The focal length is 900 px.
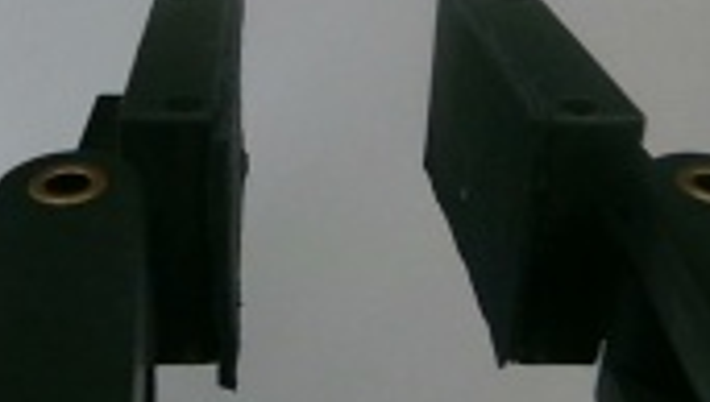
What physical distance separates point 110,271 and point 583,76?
0.160 ft

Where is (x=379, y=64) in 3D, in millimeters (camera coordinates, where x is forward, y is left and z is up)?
(271, -7, 42)

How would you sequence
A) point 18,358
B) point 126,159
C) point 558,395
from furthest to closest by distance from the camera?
point 558,395
point 126,159
point 18,358

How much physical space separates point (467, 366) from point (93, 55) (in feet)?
0.457

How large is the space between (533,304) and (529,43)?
0.087 ft

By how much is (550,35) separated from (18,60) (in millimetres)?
207

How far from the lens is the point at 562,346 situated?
0.092 m

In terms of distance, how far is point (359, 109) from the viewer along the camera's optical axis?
0.860ft

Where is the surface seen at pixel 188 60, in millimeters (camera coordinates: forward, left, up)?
(89, 17, 14)

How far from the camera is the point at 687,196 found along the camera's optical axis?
0.078m

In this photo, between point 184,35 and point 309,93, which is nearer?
point 184,35

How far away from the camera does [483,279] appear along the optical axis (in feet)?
0.319

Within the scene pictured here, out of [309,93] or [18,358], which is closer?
[18,358]

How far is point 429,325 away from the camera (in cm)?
23.3

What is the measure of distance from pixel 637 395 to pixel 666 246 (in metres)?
0.015

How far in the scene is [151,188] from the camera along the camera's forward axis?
8.2 cm

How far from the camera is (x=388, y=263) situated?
0.240m

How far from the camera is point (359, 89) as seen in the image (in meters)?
0.266

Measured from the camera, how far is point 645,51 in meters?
0.281

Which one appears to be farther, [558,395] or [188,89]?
[558,395]

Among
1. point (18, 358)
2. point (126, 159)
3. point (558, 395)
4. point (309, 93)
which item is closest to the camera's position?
point (18, 358)

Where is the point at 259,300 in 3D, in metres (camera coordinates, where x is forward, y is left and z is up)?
(0.233, 0.025, -0.025)

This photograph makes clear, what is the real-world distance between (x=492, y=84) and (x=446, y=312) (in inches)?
5.86
